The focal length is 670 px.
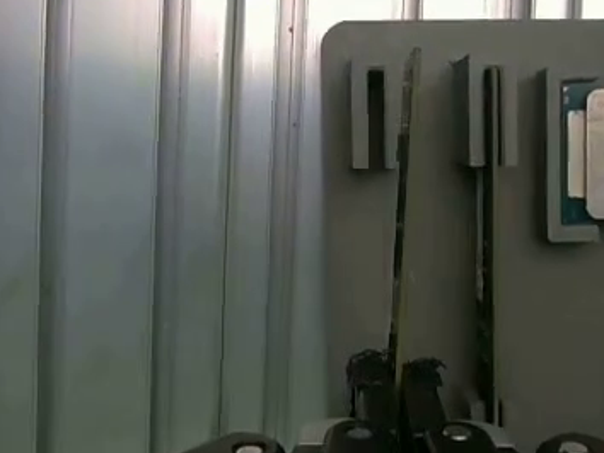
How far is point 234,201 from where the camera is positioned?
0.24m

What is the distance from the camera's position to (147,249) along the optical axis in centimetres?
23.8

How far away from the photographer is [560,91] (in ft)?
0.69

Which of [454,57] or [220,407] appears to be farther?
[220,407]

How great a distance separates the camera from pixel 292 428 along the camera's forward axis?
24.2cm

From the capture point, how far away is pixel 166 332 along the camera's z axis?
0.793ft

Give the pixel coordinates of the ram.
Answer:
(400, 206)

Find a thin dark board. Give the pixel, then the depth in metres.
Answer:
[488,220], 0.207 metres

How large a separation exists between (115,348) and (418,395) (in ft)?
0.46

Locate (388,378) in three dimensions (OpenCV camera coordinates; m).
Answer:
(0.018, 0.032, 0.144)

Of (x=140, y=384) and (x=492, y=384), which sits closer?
(x=492, y=384)

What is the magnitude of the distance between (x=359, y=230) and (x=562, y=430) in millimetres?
99

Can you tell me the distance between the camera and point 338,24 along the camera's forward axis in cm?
22.2

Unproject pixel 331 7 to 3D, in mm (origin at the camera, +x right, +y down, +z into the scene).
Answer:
(10, -76, 227)

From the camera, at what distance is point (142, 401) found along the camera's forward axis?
0.801 ft

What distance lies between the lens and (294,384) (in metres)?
0.24

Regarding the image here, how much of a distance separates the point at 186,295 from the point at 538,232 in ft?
0.40

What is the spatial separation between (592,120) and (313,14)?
0.10 metres

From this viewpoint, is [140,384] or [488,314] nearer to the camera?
[488,314]
